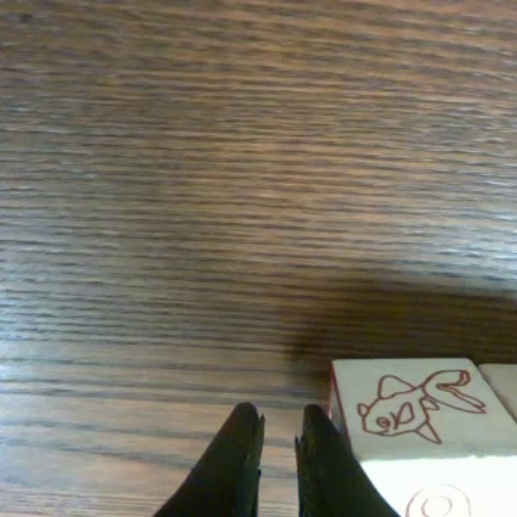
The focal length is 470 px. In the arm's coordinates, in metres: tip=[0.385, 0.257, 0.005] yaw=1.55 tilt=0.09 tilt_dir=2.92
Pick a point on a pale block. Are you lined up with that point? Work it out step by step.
Pale block: at (443, 450)
Spot straight below the gripper: (276, 394)
Gap right in the image ≈ 0.028 m
Gap up in the image ≈ 0.009 m, ignoring height (the point only appears below the landing spot because of the viewpoint)
Image right, in the arm's axes = (cos(yaw), sin(yaw)) = (cos(1.55), sin(1.55)) = (0.021, 1.000)
Image up, in the arm's axes = (-sin(yaw), cos(yaw)) = (-1.000, 0.021)
Move = gap right × image right + gap up × image up = 0.028 × (0.021, 1.000) + 0.009 × (-1.000, 0.021) = (-0.008, 0.028) m
Target = tip + move = (0.385, 0.257) + (-0.008, 0.028) = (0.377, 0.285) m
Distance to move = √((-0.008)² + 0.028²) = 0.029 m
Lined up (within 0.02 m)? 0.029 ≥ 0.02, so no
